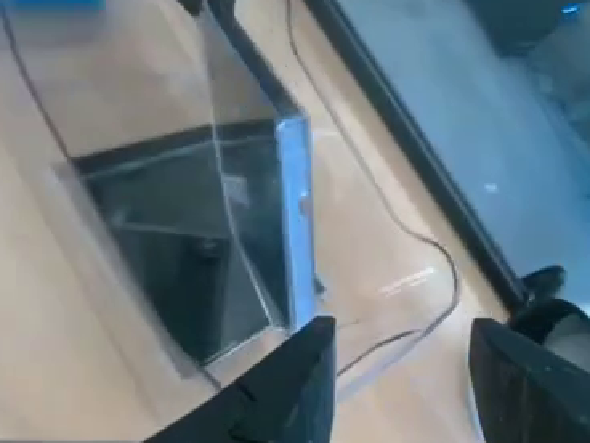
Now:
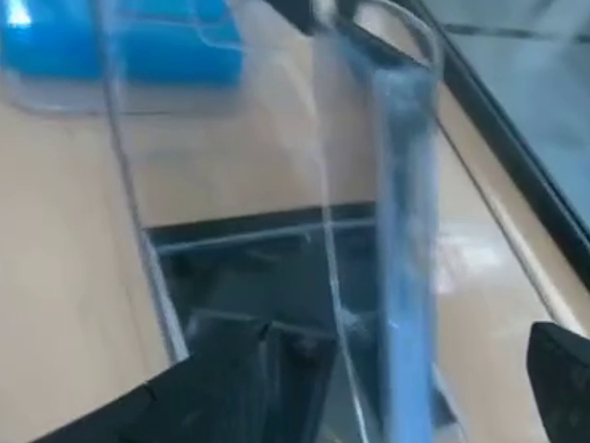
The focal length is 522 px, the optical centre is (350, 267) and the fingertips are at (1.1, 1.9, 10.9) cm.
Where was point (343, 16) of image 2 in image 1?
[224, 6]
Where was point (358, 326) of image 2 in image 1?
[246, 226]
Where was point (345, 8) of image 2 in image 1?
out of view
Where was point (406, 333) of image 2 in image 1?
[298, 242]
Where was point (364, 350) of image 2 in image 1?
[254, 245]
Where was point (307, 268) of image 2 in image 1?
[198, 182]
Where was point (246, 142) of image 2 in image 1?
[120, 70]
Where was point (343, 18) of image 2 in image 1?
[224, 9]
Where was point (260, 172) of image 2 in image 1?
[141, 98]
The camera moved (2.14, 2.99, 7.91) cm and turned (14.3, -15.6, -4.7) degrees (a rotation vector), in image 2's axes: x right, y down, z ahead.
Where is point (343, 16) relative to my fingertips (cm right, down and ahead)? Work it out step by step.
In image 1: (224, 6)
Lens distortion: small
Without the rotation = (224, 6) rotated by (-14.3, 15.6, 4.7) degrees = (388, 155)
Disparity in y = 155 - 16 = 139 px
Pixels from centre = 155 - 267 = -112 px
Depth = (focal length * move down - pixels from centre * move ahead) / disparity = (522 * 2.99 - (-112) * 7.91) / 139 = (1560.78 - (-885.92)) / 139 = 2446.7 / 139 = 17.6 cm
Right of the camera = (x - centre x) * depth / focal length = (343 - 350) * 17.6 / 522 = -0.2 cm
Down from the camera = (y - centre y) * depth / focal length = (16 - 267) * 17.6 / 522 = -8.5 cm
From the fingertips = (right, down, depth) - fingertips = (-0.2, -8.5, 17.6) - (1.1, 1.9, 10.9) = (-1.3, -10.4, 6.7) cm
Between the fingers? no
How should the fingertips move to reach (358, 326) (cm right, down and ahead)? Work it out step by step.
In image 1: (246, 226)
Lens distortion: small
Without the rotation = (246, 226) rotated by (-14.3, 15.6, 4.7) degrees = (388, 355)
Disparity in x = 388 - 358 = 30 px
Pixels from centre = 388 - 350 = 38 px
Depth = (focal length * move right - pixels from centre * move ahead) / disparity = (522 * 2.14 - 38 * 7.91) / 30 = (1117.08 - 300.58) / 30 = 816.5 / 30 = 27.2 cm
Right of the camera = (x - centre x) * depth / focal length = (358 - 350) * 27.2 / 522 = 0.4 cm
Down from the camera = (y - centre y) * depth / focal length = (326 - 267) * 27.2 / 522 = 3.1 cm
From the fingertips = (right, down, depth) - fingertips = (0.4, 3.1, 27.2) - (1.1, 1.9, 10.9) = (-0.7, 1.2, 16.3) cm
Between the fingers? no
